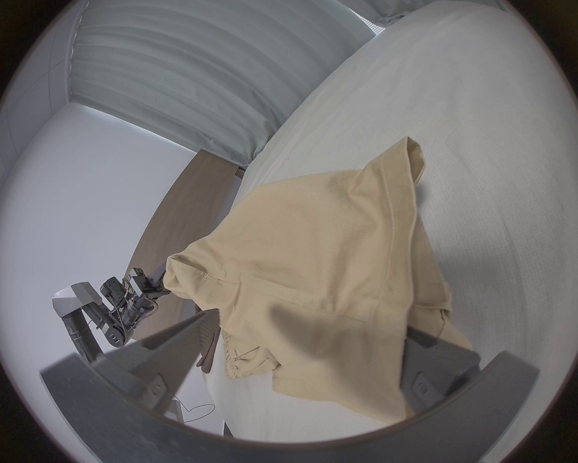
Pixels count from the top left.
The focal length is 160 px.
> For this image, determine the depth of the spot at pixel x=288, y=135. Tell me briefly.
Maybe 24.8 inches.
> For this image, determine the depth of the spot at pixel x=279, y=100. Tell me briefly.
Maybe 33.8 inches.
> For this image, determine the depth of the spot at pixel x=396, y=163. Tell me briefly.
Maybe 3.2 inches.
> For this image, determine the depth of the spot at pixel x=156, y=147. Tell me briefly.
Maybe 39.6 inches.
